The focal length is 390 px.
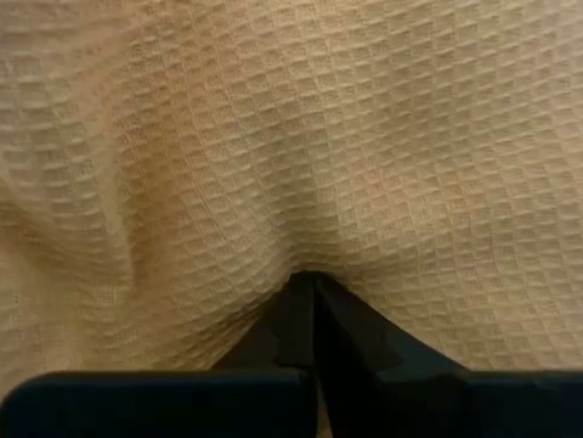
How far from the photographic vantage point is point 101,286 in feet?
0.342

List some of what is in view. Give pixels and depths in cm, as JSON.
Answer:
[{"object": "waffle-weave orange cloth", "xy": [271, 145], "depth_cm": 9.6}]

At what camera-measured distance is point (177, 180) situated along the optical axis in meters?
0.097

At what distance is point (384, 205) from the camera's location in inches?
4.05

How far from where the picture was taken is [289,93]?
0.306ft

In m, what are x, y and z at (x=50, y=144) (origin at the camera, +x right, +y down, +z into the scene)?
(-0.054, -0.017, 0.085)

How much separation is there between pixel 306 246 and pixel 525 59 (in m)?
0.071

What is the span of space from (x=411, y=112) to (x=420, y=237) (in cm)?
3.2

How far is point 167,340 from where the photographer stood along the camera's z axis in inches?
4.09

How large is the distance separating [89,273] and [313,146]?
6.7cm

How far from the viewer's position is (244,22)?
92 mm

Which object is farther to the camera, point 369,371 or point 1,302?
point 1,302

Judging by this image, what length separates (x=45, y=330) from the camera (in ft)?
0.323

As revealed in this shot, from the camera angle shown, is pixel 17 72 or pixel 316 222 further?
pixel 316 222

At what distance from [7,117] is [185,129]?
1.48 inches

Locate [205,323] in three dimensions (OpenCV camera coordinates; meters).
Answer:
(-0.023, 0.027, 0.103)

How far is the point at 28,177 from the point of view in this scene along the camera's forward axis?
87 millimetres

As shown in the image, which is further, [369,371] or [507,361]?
[507,361]
